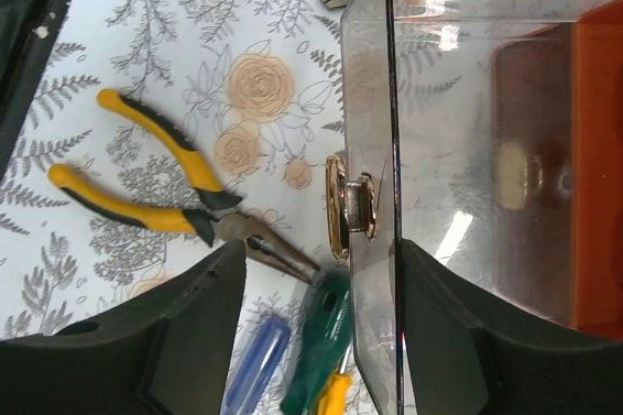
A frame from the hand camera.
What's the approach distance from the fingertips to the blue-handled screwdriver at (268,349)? 1.4 centimeters
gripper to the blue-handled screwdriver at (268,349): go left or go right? Left
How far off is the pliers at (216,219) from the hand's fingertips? 12.2 centimeters
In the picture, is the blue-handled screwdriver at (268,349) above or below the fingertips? Below
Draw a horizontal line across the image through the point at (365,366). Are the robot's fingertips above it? Yes
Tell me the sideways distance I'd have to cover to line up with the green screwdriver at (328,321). 0.5 centimeters right
